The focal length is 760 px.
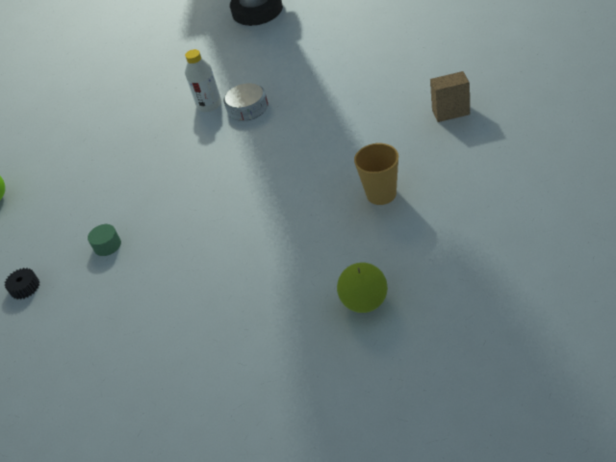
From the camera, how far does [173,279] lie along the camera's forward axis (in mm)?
1262

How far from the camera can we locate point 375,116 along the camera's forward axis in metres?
1.460

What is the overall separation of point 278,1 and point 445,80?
1.816 ft

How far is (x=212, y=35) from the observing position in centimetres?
176.2

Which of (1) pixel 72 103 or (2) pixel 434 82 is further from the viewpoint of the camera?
(1) pixel 72 103

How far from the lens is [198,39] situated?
1757 millimetres

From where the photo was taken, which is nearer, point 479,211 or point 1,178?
point 479,211

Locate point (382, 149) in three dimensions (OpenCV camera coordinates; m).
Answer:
(0.126, -0.137, 1.280)

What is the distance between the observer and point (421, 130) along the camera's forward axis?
55.53 inches

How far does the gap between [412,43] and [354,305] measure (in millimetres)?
723

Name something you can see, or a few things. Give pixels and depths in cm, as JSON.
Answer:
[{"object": "can", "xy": [245, 102], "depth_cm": 150.3}, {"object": "bottle", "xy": [201, 82], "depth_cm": 151.0}, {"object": "gear", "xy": [22, 283], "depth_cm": 128.5}, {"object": "box", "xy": [450, 96], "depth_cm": 137.9}]

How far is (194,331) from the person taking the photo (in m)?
1.181

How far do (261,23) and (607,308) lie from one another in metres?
1.044

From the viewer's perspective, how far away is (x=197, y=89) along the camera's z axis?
1.524 metres

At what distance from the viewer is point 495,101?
1431 mm

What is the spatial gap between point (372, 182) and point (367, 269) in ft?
0.627

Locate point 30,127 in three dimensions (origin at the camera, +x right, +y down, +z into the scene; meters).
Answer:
(-0.591, -0.220, 1.632)
